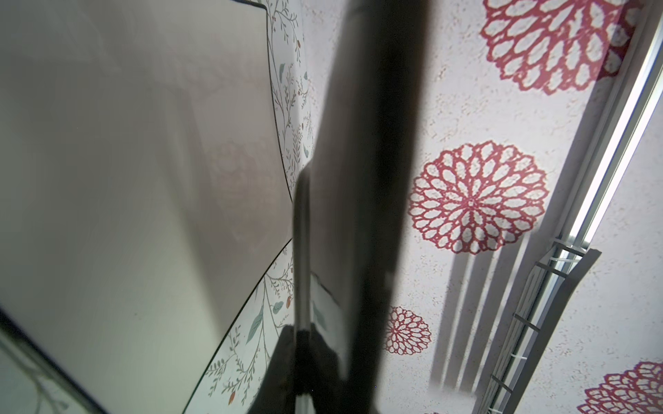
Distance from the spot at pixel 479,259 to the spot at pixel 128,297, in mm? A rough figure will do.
547 mm

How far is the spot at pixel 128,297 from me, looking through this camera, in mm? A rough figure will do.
129 mm

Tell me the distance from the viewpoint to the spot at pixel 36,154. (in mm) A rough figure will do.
93 mm

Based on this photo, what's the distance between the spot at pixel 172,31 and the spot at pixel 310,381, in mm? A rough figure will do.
191 mm

